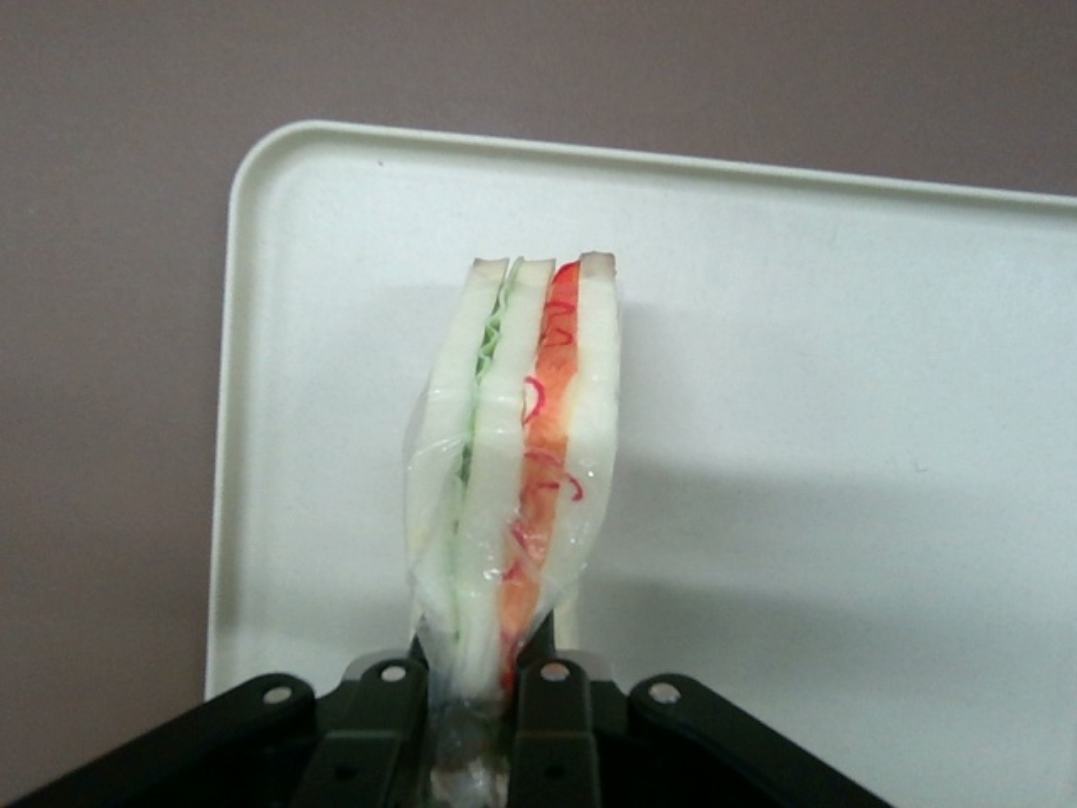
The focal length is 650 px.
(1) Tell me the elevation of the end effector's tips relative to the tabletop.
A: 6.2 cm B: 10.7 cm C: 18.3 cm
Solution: B
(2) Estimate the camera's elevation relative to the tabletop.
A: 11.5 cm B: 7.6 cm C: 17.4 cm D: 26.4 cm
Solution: D
